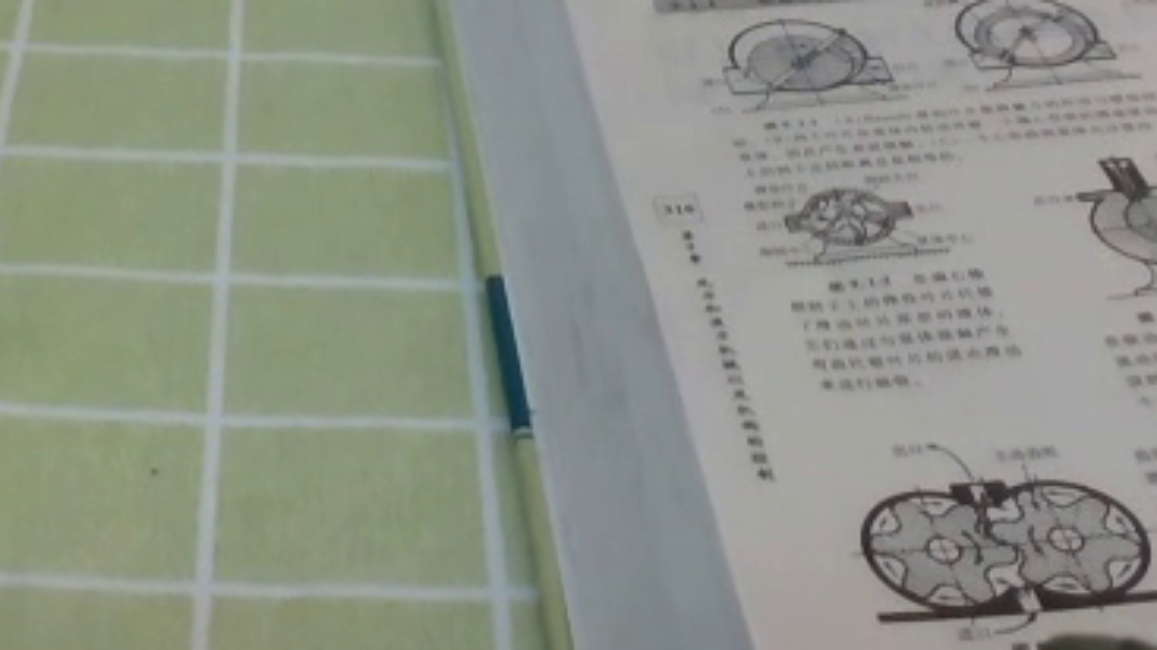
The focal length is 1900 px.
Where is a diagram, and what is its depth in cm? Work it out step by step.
Pixel: (777, 61)
Opposite edges: (728, 65), (876, 57)
Size in the image = sqrt((876 - 728)^2 + (65 - 57)^2) = 148 px
True size: about 3.3 cm
Depth = focal length * true size / size in the image = 1900 * 3.3 / 148 = 42.4 cm
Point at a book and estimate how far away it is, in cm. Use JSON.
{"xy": [966, 276], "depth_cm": 36.0}
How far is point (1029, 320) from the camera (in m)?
0.349
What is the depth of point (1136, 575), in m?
0.300
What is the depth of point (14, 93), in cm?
43.0
